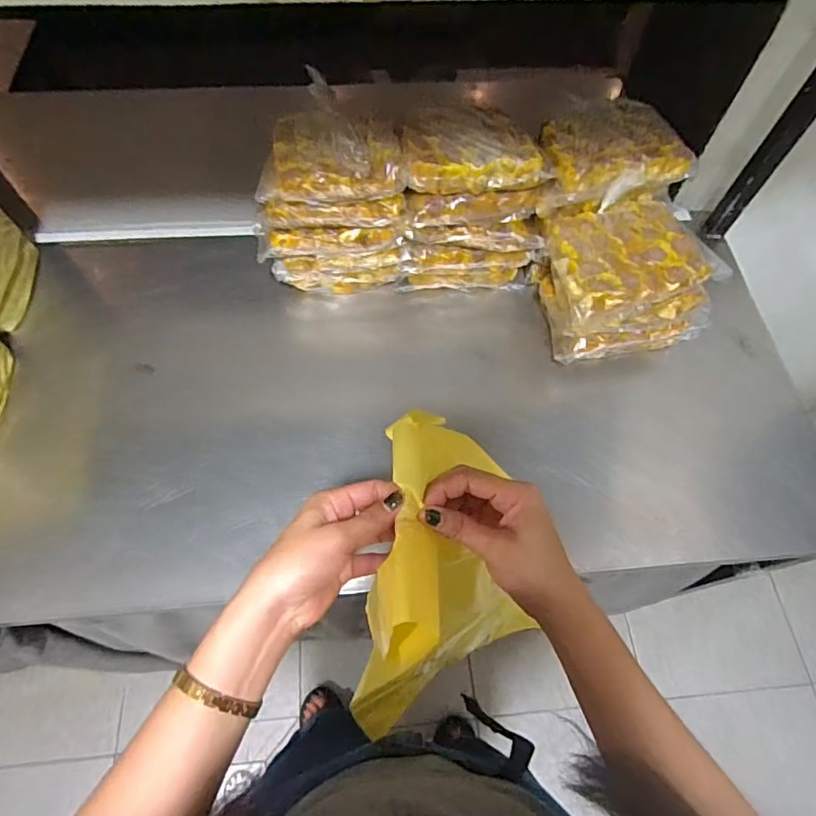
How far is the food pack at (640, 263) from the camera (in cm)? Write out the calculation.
Edges: (562, 312), (706, 248)
True span ≈ 17.5 cm
Apparent span = √((706 - 562)² + (312 - 248)²) = 158 px
Focal length ≈ 520 px
Distance = focal length · true span / apparent span = 520 · 17.5 / 158 = 57.6 cm
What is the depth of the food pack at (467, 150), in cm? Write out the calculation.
Edges: (406, 166), (542, 152)
True span ≈ 15.2 cm
Apparent span = √((542 - 406)² + (166 - 152)²) = 137 px
Distance = focal length · true span / apparent span = 520 · 15.2 / 137 = 57.7 cm
